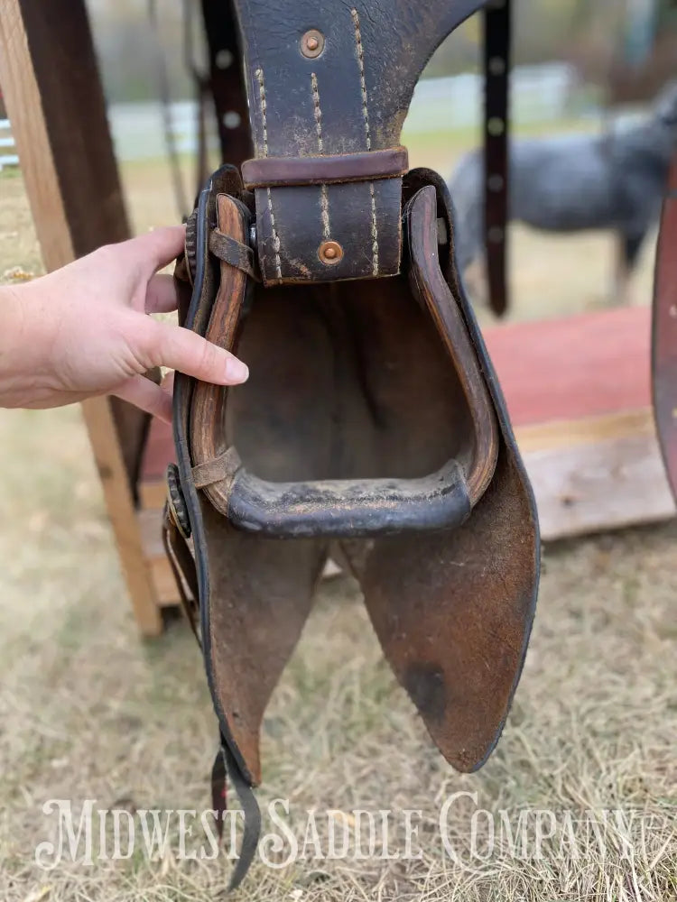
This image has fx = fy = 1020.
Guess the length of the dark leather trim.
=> Best guess, 0.083 m.
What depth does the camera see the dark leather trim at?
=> Roughly 0.505 m.
